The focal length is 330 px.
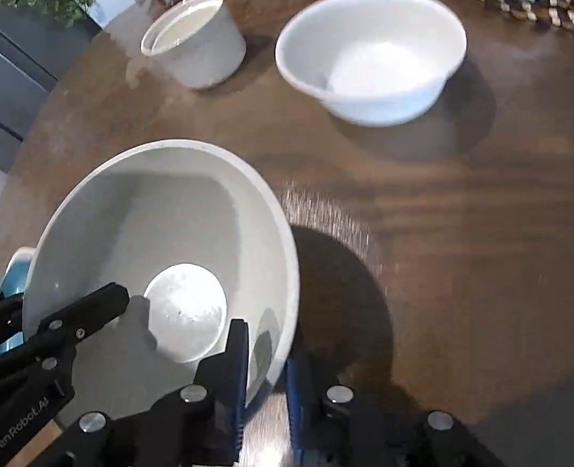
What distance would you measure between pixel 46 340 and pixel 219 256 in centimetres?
9.4

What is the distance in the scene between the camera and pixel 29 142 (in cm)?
43.3

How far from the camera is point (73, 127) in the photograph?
36.2cm

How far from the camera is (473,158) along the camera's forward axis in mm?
166

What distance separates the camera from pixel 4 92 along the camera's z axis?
2.803ft

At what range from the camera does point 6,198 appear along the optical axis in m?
0.395

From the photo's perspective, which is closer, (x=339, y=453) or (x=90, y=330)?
(x=339, y=453)

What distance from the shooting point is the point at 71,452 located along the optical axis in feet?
0.161

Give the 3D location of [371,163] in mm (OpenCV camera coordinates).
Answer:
(50, -42, 188)

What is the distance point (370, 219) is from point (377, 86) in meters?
0.098

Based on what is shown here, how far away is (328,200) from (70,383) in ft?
0.526

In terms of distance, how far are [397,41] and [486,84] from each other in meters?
0.069

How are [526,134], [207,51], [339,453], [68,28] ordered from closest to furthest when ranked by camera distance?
1. [339,453]
2. [526,134]
3. [207,51]
4. [68,28]

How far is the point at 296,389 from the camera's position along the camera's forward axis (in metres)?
0.083

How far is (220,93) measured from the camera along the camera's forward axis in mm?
261

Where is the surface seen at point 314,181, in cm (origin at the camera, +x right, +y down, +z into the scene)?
(1.7, -3.1, 19.7)

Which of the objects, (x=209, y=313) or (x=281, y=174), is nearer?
(x=209, y=313)

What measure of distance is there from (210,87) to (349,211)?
0.587 ft

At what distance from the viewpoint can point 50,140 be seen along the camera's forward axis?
38.5 cm

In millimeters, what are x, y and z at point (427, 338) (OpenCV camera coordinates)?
(68, 49, 144)

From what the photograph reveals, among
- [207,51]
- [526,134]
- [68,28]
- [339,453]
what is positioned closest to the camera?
[339,453]

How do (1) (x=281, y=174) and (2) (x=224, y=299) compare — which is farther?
(1) (x=281, y=174)

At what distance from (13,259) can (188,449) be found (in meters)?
0.326
